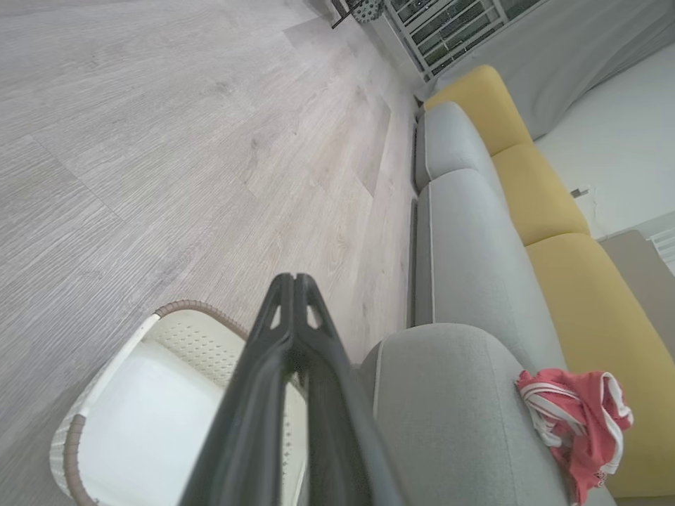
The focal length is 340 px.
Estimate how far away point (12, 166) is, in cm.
46.8
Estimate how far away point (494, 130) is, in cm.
269.0
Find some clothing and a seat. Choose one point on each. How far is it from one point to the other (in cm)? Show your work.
Clothing: at (579, 422), depth: about 51.3 cm
Seat: at (453, 414), depth: about 56.0 cm
Gap in the image plane: about 18.2 cm
Depth gap = 56.0 - 51.3 = 4.7 cm
Distance = sqrt(gap in the image plane^2 + depth gap^2) = sqrt(18.2^2 + 4.7^2) = 18.8 cm
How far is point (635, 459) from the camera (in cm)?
96.6
